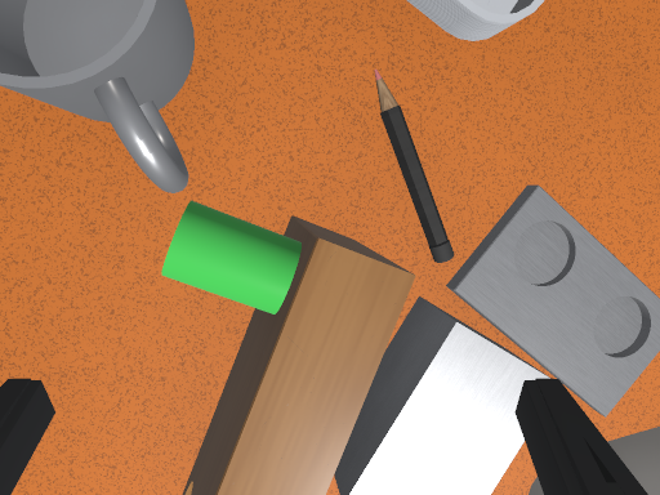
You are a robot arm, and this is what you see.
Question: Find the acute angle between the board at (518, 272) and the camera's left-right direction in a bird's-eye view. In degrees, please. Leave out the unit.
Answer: 40

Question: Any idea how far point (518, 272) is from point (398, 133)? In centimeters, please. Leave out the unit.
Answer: 9

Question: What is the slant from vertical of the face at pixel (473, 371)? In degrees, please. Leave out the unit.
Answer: 90

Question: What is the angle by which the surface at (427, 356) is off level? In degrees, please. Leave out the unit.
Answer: 89

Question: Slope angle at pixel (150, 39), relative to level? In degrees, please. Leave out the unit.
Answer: 90

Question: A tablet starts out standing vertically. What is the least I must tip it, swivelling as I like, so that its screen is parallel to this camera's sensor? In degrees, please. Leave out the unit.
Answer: 78

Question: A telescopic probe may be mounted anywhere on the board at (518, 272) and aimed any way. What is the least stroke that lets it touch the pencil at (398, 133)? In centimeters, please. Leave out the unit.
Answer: 1

